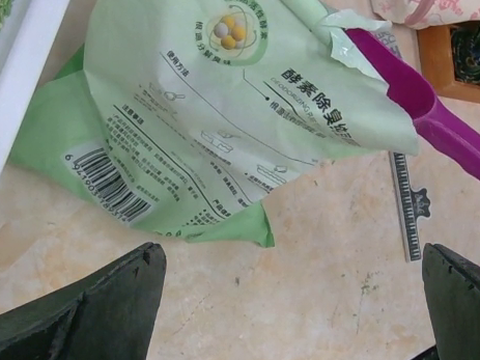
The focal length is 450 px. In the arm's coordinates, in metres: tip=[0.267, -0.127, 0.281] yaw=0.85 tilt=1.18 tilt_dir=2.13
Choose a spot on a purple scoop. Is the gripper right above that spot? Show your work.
Purple scoop: pixel (442, 129)
Where the gripper would land: (108, 279)
Gap right in the image ≈ 0.175 m
Gap up in the image ≈ 0.105 m
Image right, in the arm's axes = (cos(yaw), sin(yaw)) = (cos(0.85), sin(0.85)) = (0.660, 0.751)
Image up, in the arm's axes = (-sin(yaw), cos(yaw)) = (-0.751, 0.660)
Move = gap right × image right + gap up × image up = 0.175 × (0.660, 0.751) + 0.105 × (-0.751, 0.660) = (0.037, 0.201) m
Target = tip + move = (0.267, -0.127) + (0.037, 0.201) = (0.304, 0.074) m
Length of the move = √(0.037² + 0.201²) = 0.204 m
Lined up (within 0.02 m)? 0.204 ≥ 0.02, so no
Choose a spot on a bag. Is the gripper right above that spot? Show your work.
Bag: pixel (225, 88)
Where the gripper would land: (108, 279)
Gap right in the image ≈ 0.026 m
Gap up in the image ≈ 0.113 m
Image right, in the arm's axes = (cos(yaw), sin(yaw)) = (cos(0.85), sin(0.85)) = (0.660, 0.751)
Image up, in the arm's axes = (-sin(yaw), cos(yaw)) = (-0.751, 0.660)
Move = gap right × image right + gap up × image up = 0.026 × (0.660, 0.751) + 0.113 × (-0.751, 0.660) = (-0.068, 0.094) m
Target = tip + move = (0.267, -0.127) + (-0.068, 0.094) = (0.199, -0.033) m
Length of the move = √((-0.068)² + 0.094²) = 0.116 m
Lined up (within 0.02 m)? 0.116 ≥ 0.02, so no
